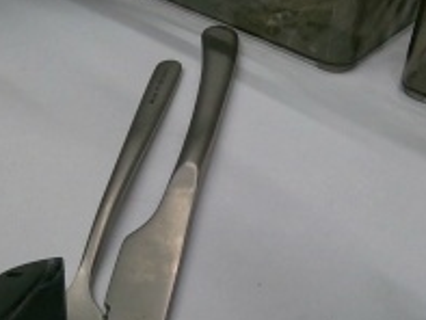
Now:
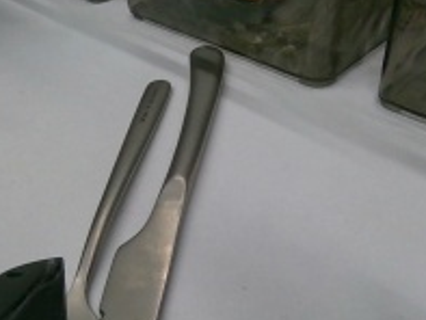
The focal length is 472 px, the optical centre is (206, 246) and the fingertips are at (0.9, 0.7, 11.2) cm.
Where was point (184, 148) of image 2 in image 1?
[195, 133]
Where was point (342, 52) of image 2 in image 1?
[364, 36]
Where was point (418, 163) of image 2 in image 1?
out of view
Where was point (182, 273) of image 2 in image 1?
[193, 267]
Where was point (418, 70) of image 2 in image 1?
out of view
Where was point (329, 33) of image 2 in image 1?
[352, 15]
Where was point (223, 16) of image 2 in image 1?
out of view
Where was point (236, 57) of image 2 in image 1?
[251, 38]
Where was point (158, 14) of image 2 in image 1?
out of view
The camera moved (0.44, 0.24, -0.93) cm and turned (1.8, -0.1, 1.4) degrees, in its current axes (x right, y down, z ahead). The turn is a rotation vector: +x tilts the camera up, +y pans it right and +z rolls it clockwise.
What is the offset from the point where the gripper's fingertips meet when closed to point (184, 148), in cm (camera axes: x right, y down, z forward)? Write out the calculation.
Match in image 1: (195, 133)
Lens distortion: small
With the camera's turn undone = (195, 133) rotated by (-1.8, 0.1, -1.4) degrees = (193, 149)
Shift in x = 193 − 184 = 9 px, too small to triangulate
Estimated depth ≈ 19.9 cm
Right of the camera = (x − centre x) × depth ÷ focal length = (184 − 206) × 19.9 ÷ 472 = -0.9 cm
Down from the camera = (y − centre y) × depth ÷ focal length = (148 − 246) × 19.9 ÷ 472 = -4.1 cm
Offset = (right, down, depth) − fingertips = (-0.9, -4.1, 19.9) − (0.9, 0.7, 11.2) = (-1.8, -4.8, 8.7) cm
Would closing now pinch that exact spot? no
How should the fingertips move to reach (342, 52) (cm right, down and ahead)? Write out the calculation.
Match in image 1: (364, 36)
Lens distortion: small
With the camera's turn undone = (364, 36) rotated by (-1.8, 0.1, -1.4) degrees = (358, 50)
Shift in x = 358 − 342 = 16 px
Pixels from centre = 358 − 206 = 152 px
Depth = (focal length × move right − pixels from centre × move ahead) ÷ shift = (472 × 0.44 − 152 × (-0.93)) ÷ 16 = (207.68 − (-141.36)) ÷ 16 = 349.04 ÷ 16 = 21.8 cm
Right of the camera = (x − centre x) × depth ÷ focal length = (342 − 206) × 21.8 ÷ 472 = 6.3 cm
Down from the camera = (y − centre y) × depth ÷ focal length = (52 − 246) × 21.8 ÷ 472 = -9.0 cm
Offset = (right, down, depth) − fingertips = (6.3, -9.0, 21.8) − (0.9, 0.7, 11.2) = (5.4, -9.7, 10.6) cm
Would closing now pinch that exact spot? no
